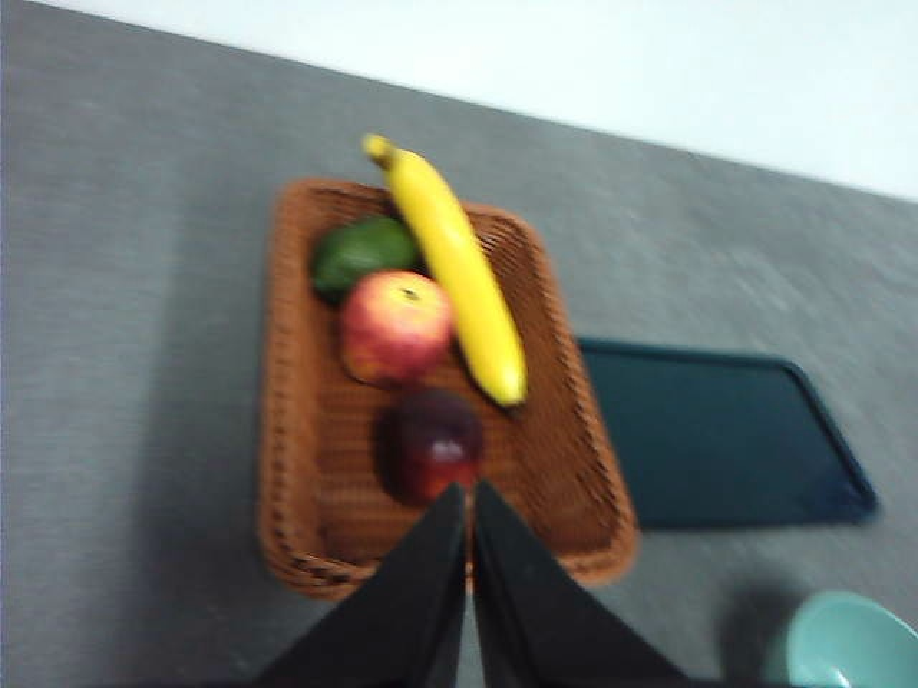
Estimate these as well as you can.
1. Looking at the picture, what's the actual width of the red-orange fruit at [393, 326]?
A) 1.4 inches
B) 2.7 inches
B) 2.7 inches
2. Which is further into the scene, the plum or the green fruit at [362, 254]?
A) the green fruit
B) the plum
A) the green fruit
3. How much is the distance from the green fruit at [362, 254] to the banana at [461, 265]?
A) 4.7 inches
B) 2.6 inches
B) 2.6 inches
4. what is distance of the banana to the camera
A) 17.2 inches
B) 33.4 inches
C) 64.8 inches
D) 125.5 inches
A) 17.2 inches
